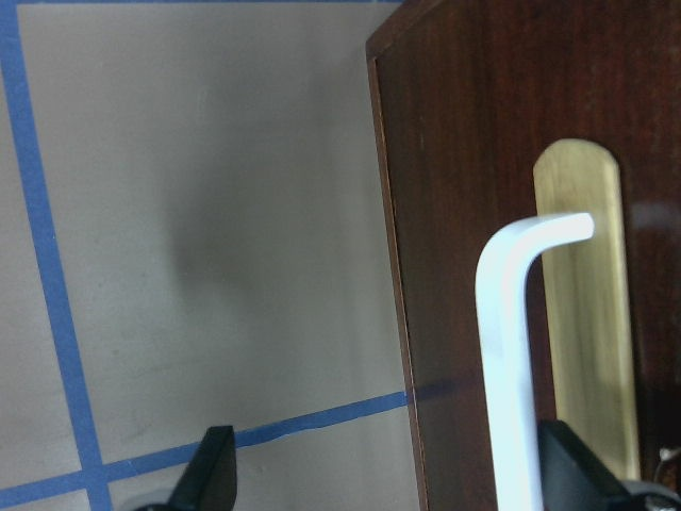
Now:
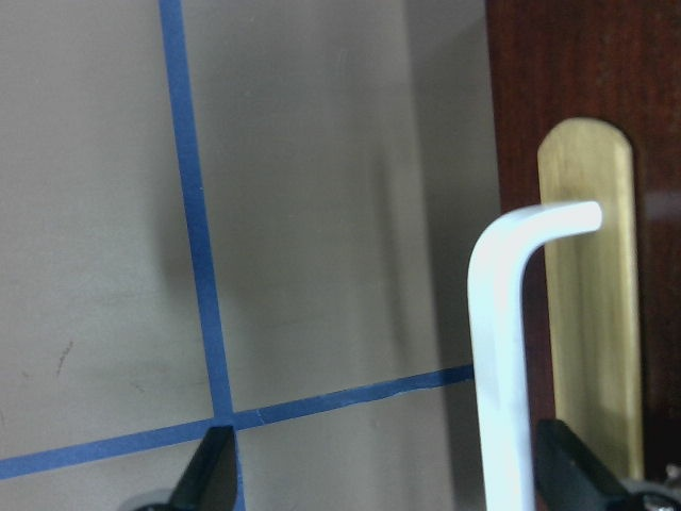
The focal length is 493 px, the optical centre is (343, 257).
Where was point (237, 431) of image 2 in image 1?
[110, 483]
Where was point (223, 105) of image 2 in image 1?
[74, 152]
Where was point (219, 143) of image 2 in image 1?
[71, 190]
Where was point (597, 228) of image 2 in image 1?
moved
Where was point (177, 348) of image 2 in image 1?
[36, 401]
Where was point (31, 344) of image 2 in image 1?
out of view
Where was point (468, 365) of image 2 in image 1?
[360, 402]
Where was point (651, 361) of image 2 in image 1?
moved
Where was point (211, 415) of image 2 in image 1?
[78, 468]
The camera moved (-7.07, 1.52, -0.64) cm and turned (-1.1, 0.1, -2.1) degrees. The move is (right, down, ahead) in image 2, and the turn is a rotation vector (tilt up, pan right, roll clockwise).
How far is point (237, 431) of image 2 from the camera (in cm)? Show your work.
Same point in image 1: (110, 483)
Lens distortion: small
With the camera's turn undone = (110, 483) rotated by (1.1, -0.1, 2.1) degrees = (103, 463)
Disparity in x = 103 − 237 = -134 px
Pixels from centre = 103 − 343 = -240 px
Depth = (focal length × move right − pixels from centre × move ahead) ÷ disparity = (493 × (-7.07) − (-240) × (-0.64)) ÷ (-134) = (-3485.51 − 153.6) ÷ (-134) = -3639.11 ÷ (-134) = 27.2 cm
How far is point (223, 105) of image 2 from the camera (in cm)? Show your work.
Same point in image 1: (74, 152)
Lens distortion: small
With the camera's turn undone = (74, 152) rotated by (1.1, -0.1, 2.1) degrees = (76, 132)
Disparity in x = 76 − 223 = -147 px
Pixels from centre = 76 − 343 = -267 px
Depth = (focal length × move right − pixels from centre × move ahead) ÷ disparity = (493 × (-7.07) − (-267) × (-0.64)) ÷ (-147) = (-3485.51 − 170.88) ÷ (-147) = -3656.39 ÷ (-147) = 24.9 cm
